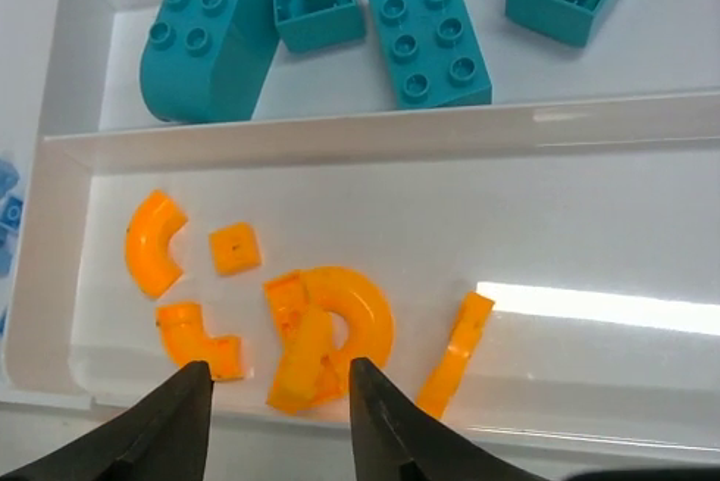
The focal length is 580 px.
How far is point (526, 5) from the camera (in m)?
0.196
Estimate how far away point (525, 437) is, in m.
0.190
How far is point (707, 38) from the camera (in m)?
0.192
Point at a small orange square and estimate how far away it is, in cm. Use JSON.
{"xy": [235, 252], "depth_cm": 22.3}
